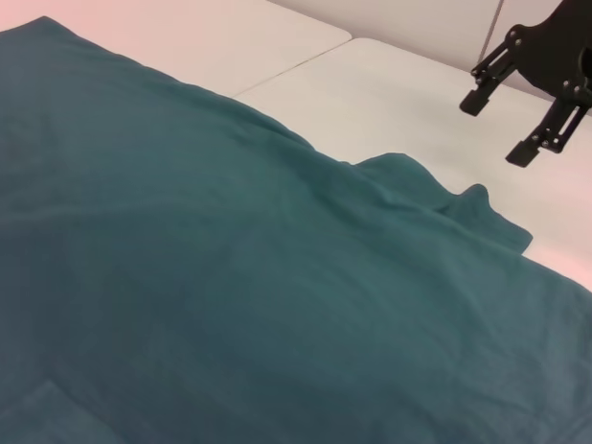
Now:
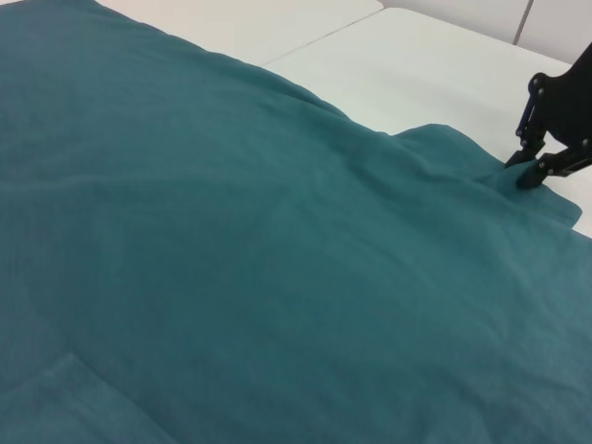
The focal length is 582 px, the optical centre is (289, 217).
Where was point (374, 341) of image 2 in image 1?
[334, 365]
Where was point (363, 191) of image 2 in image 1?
[328, 219]
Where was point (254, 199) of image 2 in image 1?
[224, 229]
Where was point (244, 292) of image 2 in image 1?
[213, 319]
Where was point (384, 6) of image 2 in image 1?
[352, 36]
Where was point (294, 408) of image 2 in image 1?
[258, 429]
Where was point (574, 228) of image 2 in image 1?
[523, 254]
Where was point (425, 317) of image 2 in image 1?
[383, 341]
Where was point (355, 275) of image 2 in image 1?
[319, 301]
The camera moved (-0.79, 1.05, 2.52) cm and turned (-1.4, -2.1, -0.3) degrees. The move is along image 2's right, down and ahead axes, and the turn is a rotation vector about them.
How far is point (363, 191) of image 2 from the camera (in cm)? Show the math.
Match in image 1: (328, 219)
Lens distortion: small
With the camera's turn undone = (328, 219) rotated by (1.4, 2.1, 0.3) degrees = (350, 205)
Disparity in y = 205 - 191 = 14 px
Pixels from centre = 205 - 217 = -12 px
Depth = (focal length * move down - pixels from centre * move ahead) / disparity = (582 * 1.05 - (-12) * 2.52) / 14 = (611.1 - (-30.24)) / 14 = 641.34 / 14 = 45.8 cm
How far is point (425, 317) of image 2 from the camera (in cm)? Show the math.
Match in image 1: (383, 341)
Lens distortion: small
With the camera's turn undone = (383, 341) rotated by (1.4, 2.1, 0.3) degrees = (404, 328)
Disparity in x = 404 - 425 = -21 px
Pixels from centre = 404 - 289 = 115 px
Depth = (focal length * move right - pixels from centre * move ahead) / disparity = (582 * (-0.79) - 115 * 2.52) / (-21) = (-459.78 - 289.8) / (-21) = -749.58 / (-21) = 35.7 cm
